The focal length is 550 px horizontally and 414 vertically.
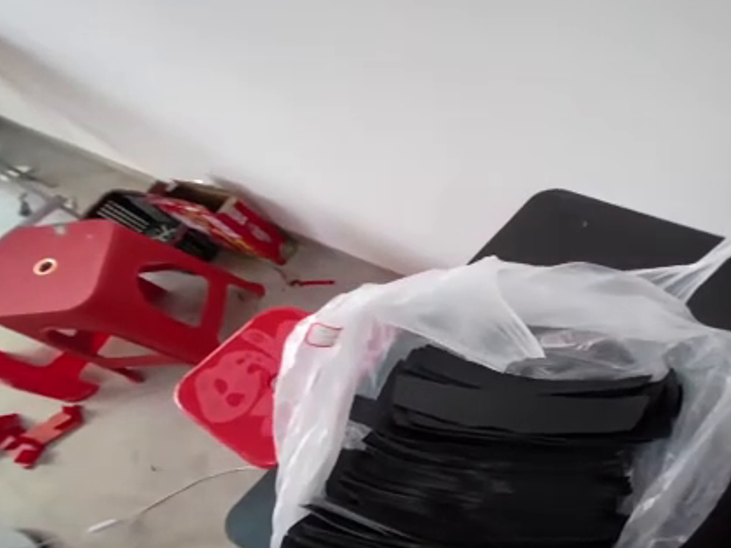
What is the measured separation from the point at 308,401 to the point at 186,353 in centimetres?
103.1

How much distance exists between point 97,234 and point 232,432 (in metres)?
0.65

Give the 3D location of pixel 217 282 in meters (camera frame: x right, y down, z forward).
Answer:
(-0.365, 0.036, 1.538)

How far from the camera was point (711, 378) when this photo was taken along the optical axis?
0.39 meters

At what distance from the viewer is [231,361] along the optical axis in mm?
1007

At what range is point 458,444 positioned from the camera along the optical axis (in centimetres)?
44.0

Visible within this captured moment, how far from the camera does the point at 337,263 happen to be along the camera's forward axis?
169.9 cm

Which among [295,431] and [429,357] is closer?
[295,431]

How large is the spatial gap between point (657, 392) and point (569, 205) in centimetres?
29.7

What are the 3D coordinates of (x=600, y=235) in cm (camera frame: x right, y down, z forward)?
(25.6, -5.9, 58.6)

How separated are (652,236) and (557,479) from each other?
36.2 cm

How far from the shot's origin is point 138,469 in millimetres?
1514

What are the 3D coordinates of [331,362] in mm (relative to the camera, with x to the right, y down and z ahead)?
(-26, 93, 443)

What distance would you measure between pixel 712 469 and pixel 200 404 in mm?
798

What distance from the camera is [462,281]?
0.42 metres

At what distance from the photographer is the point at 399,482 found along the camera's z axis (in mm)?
423

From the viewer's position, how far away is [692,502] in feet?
1.11

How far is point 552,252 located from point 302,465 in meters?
0.39

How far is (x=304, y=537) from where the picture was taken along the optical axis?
0.39 metres
